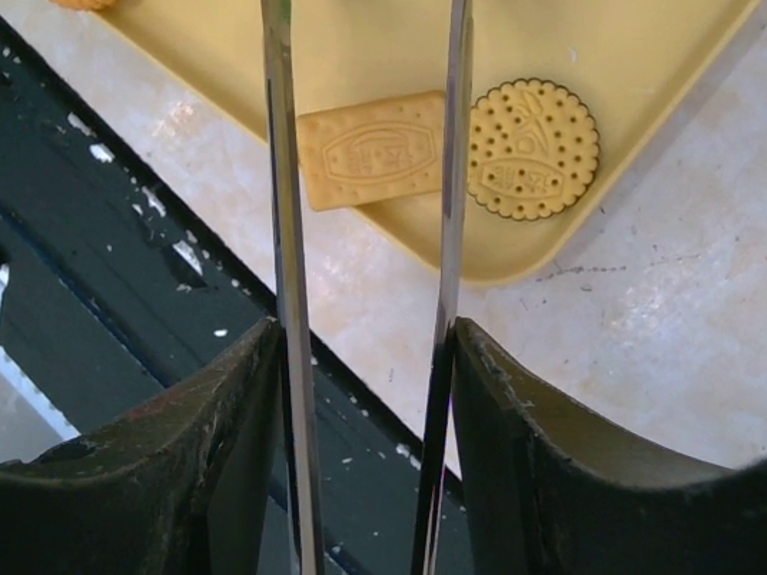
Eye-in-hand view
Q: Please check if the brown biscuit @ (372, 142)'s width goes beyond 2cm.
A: Yep.
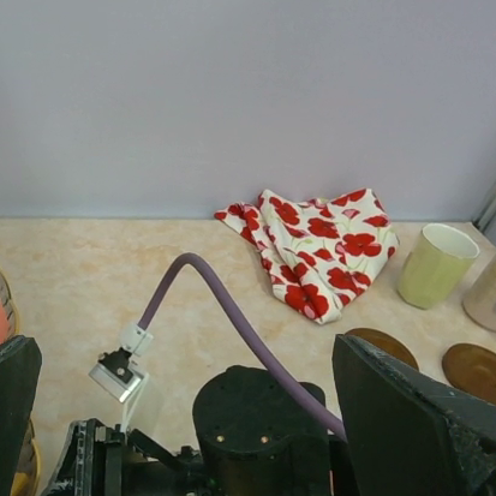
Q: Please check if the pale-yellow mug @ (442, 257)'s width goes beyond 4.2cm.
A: Yep.
